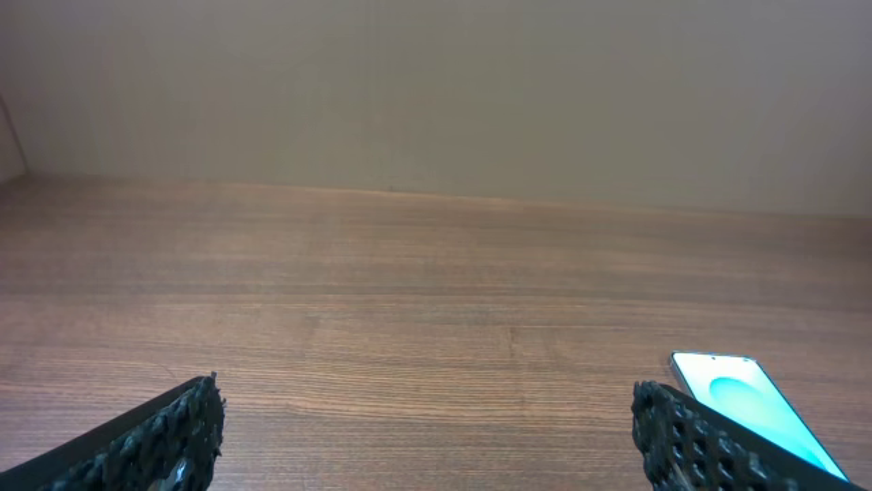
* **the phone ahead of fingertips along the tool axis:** 18.8 cm
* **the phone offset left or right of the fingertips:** 22.3 cm right
